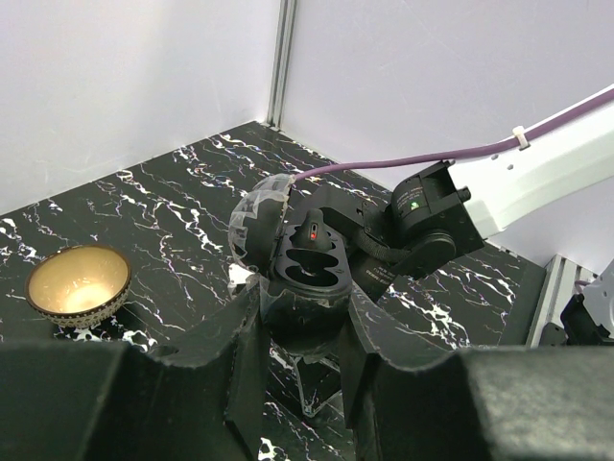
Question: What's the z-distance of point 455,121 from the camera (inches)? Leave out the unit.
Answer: 29

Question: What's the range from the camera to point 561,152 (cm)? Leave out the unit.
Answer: 27

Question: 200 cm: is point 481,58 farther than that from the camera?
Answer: nope

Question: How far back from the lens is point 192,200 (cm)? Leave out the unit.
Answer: 68

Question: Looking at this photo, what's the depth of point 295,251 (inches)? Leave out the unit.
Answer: 5

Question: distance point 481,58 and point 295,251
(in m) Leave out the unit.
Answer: 0.71

